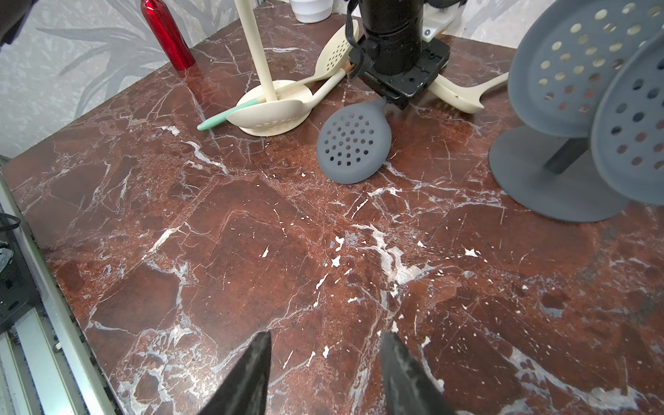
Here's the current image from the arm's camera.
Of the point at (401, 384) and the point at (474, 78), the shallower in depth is the point at (401, 384).
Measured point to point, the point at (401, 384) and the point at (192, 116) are 48.9 cm apart.
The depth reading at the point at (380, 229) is 27.4 cm.
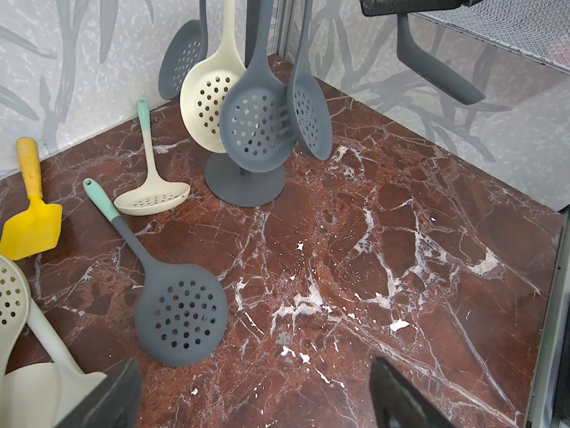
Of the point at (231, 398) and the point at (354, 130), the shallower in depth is the point at (231, 398).
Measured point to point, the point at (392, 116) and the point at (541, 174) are 30.5 cm apart.
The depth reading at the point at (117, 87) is 47.8 cm.
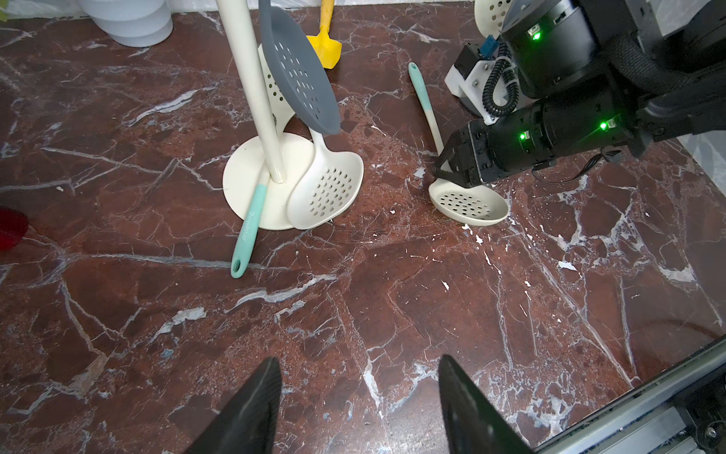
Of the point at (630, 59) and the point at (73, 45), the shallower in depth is the point at (630, 59).
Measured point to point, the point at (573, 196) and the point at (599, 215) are 4.7 cm apart.
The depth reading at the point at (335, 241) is 32.6 cm.
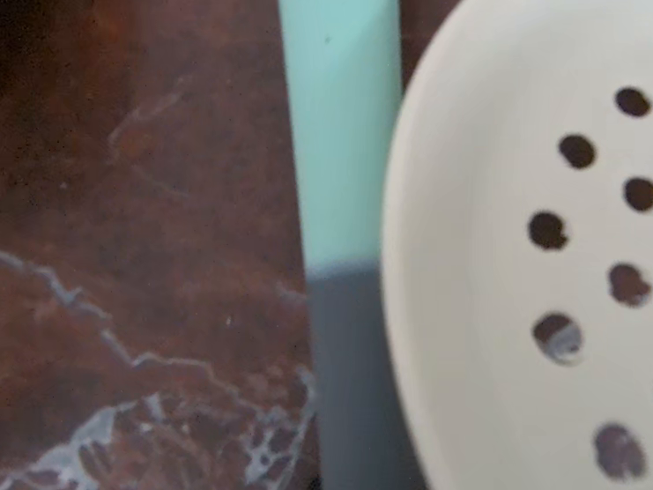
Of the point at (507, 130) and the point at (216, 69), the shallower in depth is the point at (507, 130).
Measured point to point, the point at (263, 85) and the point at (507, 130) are 4.9 cm apart.
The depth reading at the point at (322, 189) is 7.9 cm.
